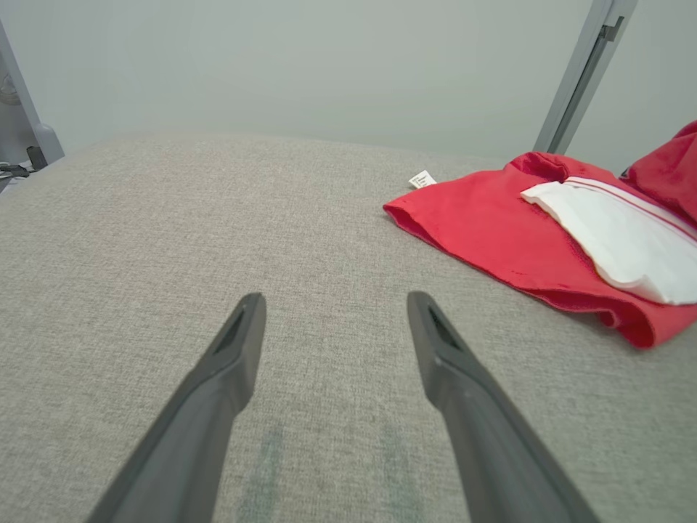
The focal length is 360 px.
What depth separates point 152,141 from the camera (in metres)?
0.373

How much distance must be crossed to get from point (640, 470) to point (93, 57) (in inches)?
34.55

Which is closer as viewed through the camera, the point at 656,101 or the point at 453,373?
the point at 453,373

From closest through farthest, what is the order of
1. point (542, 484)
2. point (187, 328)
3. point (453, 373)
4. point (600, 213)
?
point (542, 484)
point (453, 373)
point (187, 328)
point (600, 213)

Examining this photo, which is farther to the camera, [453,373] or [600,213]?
[600,213]

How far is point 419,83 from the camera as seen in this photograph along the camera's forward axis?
2.029ft

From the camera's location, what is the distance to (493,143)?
67.3cm

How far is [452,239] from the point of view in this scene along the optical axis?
23.9cm

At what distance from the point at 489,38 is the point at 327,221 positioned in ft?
1.688

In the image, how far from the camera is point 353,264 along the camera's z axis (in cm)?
22.0

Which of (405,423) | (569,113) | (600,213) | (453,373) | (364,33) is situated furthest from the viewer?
(569,113)

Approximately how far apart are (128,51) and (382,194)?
608mm

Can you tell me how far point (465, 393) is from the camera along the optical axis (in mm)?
69

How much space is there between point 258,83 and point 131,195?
0.448 m

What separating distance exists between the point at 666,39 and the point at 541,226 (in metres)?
0.584

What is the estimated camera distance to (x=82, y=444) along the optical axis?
13.3cm

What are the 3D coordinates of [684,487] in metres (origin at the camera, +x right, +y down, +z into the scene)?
(0.138, 0.093, 0.134)

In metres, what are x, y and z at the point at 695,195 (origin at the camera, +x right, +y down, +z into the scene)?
(0.243, -0.046, 0.242)

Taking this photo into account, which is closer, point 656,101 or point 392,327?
point 392,327

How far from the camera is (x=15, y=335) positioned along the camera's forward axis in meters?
0.167

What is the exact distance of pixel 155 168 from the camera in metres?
0.315

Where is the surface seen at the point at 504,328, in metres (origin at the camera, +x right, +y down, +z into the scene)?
(0.084, 0.036, 0.188)

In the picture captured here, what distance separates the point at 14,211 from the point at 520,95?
2.303ft
